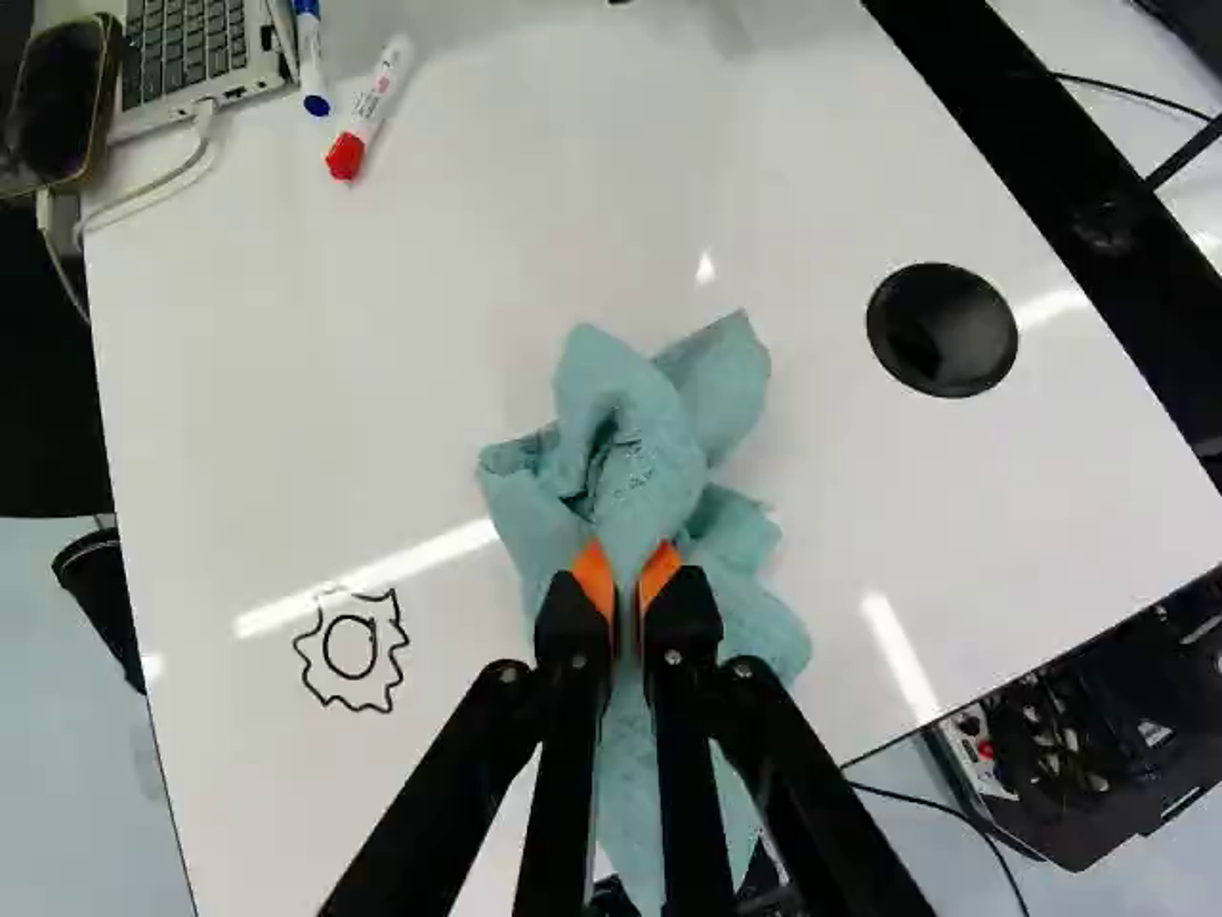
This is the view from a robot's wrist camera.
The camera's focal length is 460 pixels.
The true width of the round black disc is 9.1 centimetres.
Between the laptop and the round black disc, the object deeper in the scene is the laptop.
